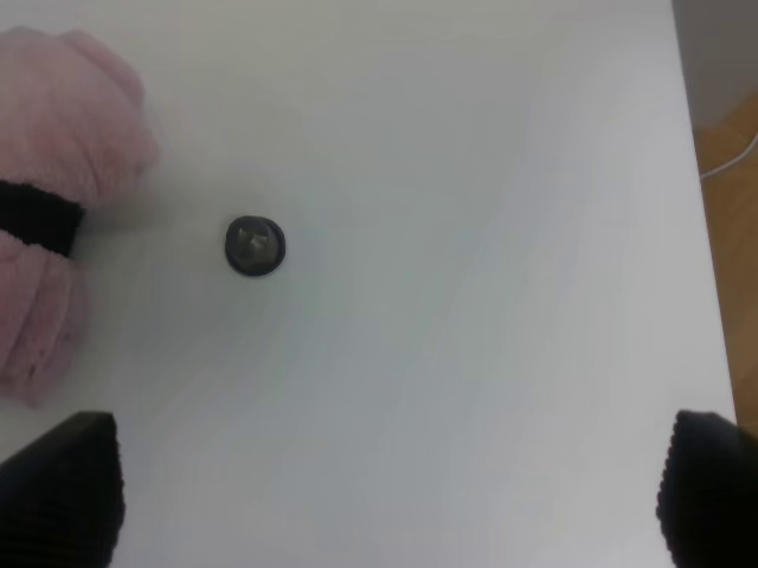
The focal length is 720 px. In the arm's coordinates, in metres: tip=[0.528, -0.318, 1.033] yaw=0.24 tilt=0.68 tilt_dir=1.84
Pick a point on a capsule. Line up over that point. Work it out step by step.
Capsule: at (252, 245)
Spot straight below the gripper: (382, 487)
Gap right in the image ≈ -0.071 m
Gap up in the image ≈ 0.127 m
Image right, in the arm's axes = (cos(yaw), sin(yaw)) = (cos(0.24), sin(0.24)) = (0.971, 0.238)
Image up, in the arm's axes = (-sin(yaw), cos(yaw)) = (-0.238, 0.971)
Move = gap right · image right + gap up · image up = -0.071 · (0.971, 0.238) + 0.127 · (-0.238, 0.971) = (-0.099, 0.106) m
Target = tip + move = (0.528, -0.318) + (-0.099, 0.106) = (0.429, -0.212) m
Length of the move = √((-0.099)² + 0.106²) = 0.145 m
Lined up to begin with (within 0.02 m)? 0.145 ≥ 0.02, so no
